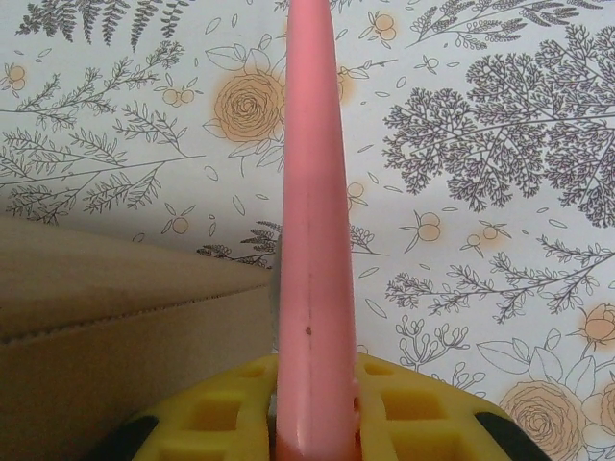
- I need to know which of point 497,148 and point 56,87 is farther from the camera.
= point 56,87
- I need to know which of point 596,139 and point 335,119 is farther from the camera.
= point 596,139
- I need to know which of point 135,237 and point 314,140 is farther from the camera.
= point 135,237
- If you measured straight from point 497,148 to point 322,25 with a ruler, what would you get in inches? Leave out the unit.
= 5.9
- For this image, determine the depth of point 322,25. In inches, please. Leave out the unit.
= 3.1
